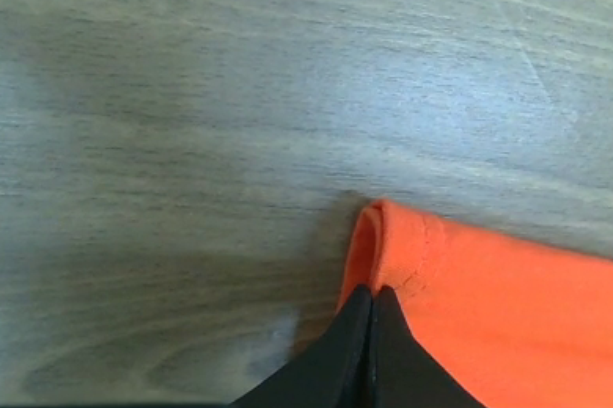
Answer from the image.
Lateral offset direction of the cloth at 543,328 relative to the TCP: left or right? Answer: Right
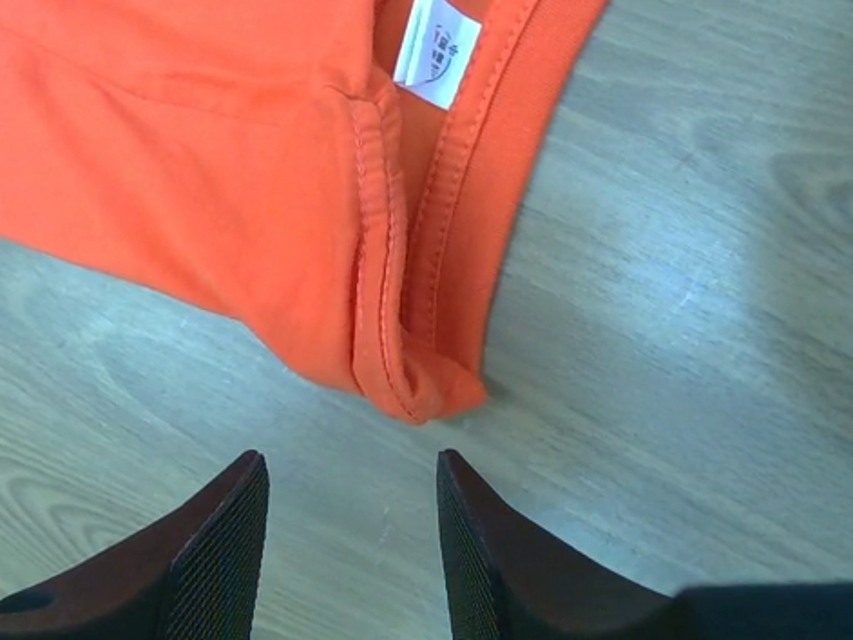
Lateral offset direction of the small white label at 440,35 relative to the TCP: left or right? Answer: Right
